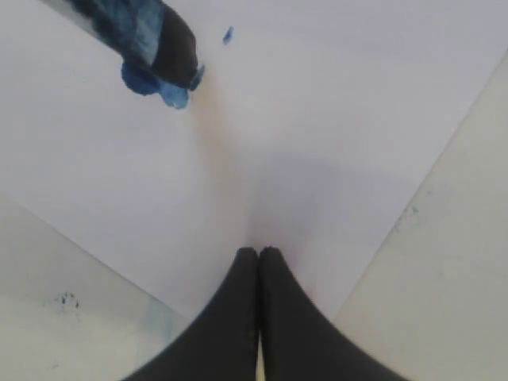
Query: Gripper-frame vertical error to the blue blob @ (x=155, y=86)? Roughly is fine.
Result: Up by 5 centimetres.
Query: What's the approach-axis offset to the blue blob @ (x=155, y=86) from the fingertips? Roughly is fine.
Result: About 3 centimetres.
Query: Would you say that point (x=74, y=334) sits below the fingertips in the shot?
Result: Yes.
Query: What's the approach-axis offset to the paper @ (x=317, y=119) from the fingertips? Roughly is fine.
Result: About 3 centimetres.
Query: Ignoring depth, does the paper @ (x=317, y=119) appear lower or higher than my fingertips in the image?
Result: Higher.
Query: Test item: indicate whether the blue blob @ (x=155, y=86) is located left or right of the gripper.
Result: Left.
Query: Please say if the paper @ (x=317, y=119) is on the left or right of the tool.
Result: Right.
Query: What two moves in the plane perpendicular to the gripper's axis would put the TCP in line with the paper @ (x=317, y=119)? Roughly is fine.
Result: Right by 2 centimetres, up by 4 centimetres.
